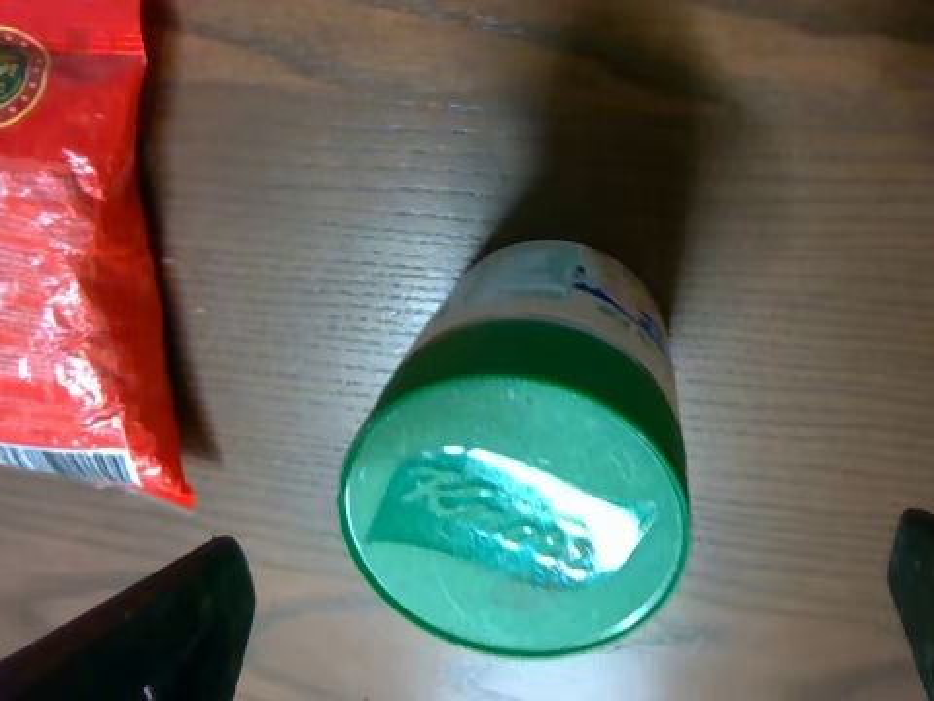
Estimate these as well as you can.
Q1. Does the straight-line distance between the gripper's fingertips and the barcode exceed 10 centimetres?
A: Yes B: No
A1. A: Yes

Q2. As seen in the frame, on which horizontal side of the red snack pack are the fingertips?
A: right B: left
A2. A: right

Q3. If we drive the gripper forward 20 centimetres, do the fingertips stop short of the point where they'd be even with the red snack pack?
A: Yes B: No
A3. B: No

